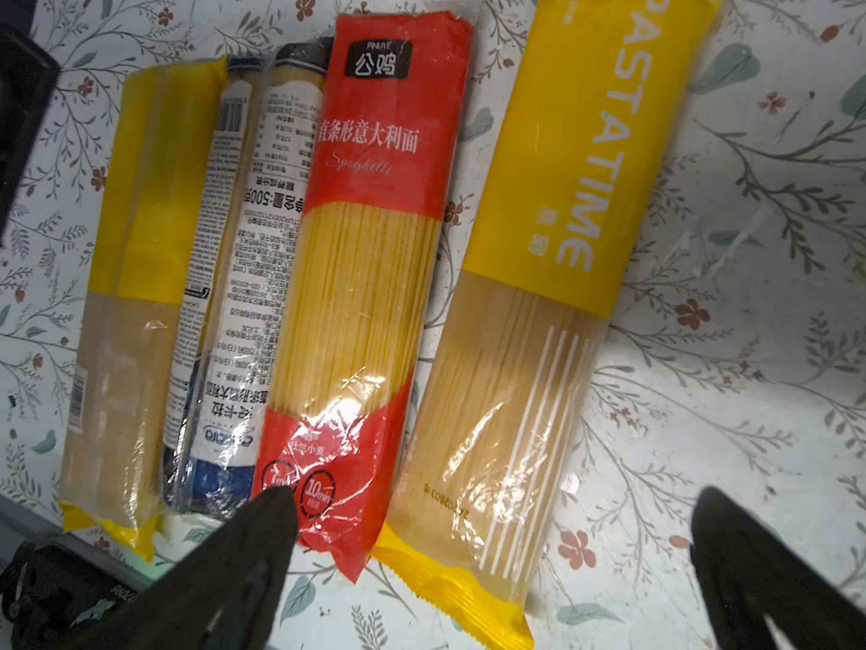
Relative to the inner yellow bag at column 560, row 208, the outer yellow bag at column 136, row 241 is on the left in the image.
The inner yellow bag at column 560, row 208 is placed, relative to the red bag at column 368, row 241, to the right in this shot.
